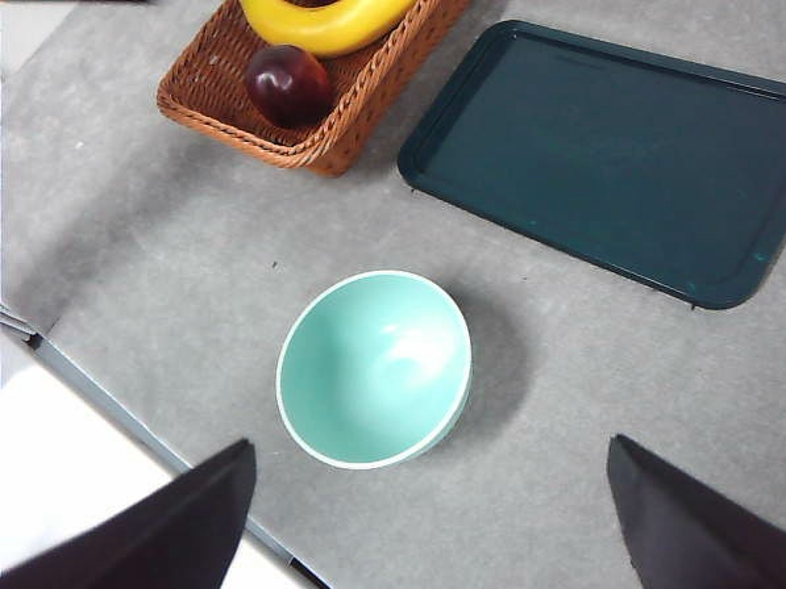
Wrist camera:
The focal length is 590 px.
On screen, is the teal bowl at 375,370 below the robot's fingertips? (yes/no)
no

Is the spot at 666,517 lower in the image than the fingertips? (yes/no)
yes

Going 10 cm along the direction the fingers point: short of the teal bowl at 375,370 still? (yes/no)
yes

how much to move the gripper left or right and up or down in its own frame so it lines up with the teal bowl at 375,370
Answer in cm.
3.8 left, 10.6 down

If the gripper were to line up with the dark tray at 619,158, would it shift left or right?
right

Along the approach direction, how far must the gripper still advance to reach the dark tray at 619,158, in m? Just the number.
0.311

